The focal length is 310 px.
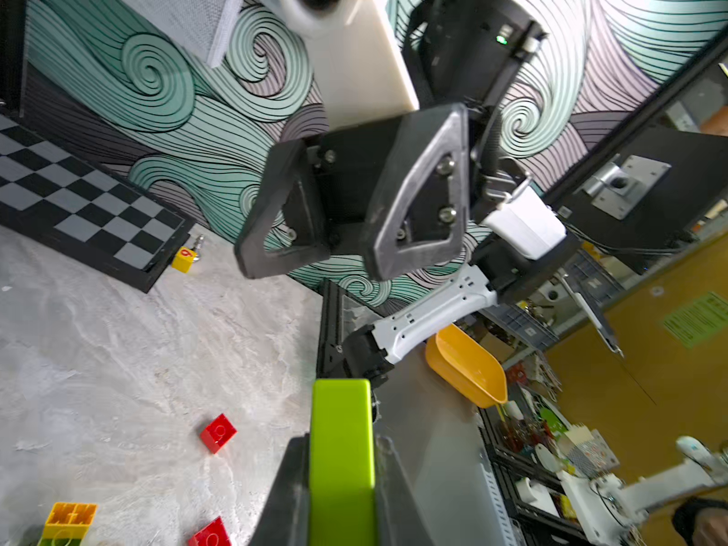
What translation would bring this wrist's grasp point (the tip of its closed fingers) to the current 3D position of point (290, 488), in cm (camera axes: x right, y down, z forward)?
(-0.9, -0.6, -2.6)

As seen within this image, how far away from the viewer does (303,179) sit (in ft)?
0.587

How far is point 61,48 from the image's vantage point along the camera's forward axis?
512mm

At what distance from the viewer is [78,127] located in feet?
1.900

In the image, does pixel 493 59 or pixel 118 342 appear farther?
pixel 118 342

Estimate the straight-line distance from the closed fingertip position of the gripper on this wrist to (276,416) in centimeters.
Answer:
43.6

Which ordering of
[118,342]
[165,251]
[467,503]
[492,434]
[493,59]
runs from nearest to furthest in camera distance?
[493,59], [118,342], [165,251], [467,503], [492,434]

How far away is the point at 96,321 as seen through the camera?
0.390 m

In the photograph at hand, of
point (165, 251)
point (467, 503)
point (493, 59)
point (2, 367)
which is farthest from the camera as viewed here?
point (467, 503)

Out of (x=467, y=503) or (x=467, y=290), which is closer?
(x=467, y=290)

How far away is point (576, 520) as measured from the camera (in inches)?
32.06

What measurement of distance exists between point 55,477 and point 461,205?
17.24 inches

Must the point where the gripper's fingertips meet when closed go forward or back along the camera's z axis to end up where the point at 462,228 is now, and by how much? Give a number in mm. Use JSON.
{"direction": "forward", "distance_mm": 77}

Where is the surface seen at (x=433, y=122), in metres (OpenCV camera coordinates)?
(0.031, -0.065, 0.145)

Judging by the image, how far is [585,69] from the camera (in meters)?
0.600

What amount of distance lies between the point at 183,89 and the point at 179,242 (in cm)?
28.6

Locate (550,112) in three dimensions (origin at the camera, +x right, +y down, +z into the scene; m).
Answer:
(0.361, -0.293, 0.637)

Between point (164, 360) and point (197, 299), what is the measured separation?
0.126m

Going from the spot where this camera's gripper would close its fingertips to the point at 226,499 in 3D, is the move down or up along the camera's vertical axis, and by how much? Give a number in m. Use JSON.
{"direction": "down", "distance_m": 0.211}

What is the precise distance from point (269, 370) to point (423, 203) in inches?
17.90

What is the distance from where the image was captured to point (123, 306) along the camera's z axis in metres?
0.426

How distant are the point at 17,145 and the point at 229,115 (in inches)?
13.19

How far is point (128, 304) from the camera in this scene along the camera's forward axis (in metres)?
0.434

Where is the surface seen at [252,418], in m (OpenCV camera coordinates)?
(-0.170, 0.207, 0.447)

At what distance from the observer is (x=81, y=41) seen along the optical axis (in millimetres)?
511

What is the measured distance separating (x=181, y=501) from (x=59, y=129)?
71.1 centimetres

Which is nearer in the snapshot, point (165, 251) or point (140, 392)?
point (140, 392)
